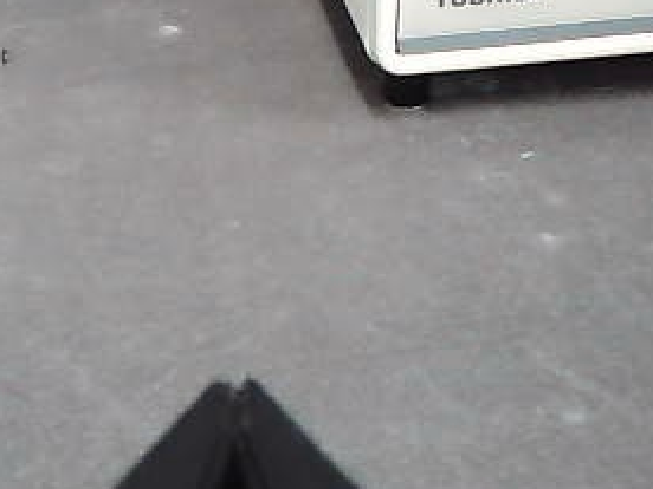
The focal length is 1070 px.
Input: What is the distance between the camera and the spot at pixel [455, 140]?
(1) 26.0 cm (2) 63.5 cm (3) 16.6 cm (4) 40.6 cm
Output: (4) 40.6 cm
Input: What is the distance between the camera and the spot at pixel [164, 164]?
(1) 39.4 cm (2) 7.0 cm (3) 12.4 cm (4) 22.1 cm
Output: (1) 39.4 cm
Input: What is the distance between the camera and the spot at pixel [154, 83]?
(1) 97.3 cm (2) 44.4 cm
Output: (2) 44.4 cm
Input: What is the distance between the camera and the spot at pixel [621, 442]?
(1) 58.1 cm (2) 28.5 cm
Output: (2) 28.5 cm
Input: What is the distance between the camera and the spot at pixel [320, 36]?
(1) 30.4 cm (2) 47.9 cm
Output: (2) 47.9 cm
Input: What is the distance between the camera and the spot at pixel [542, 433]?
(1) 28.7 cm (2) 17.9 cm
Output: (1) 28.7 cm
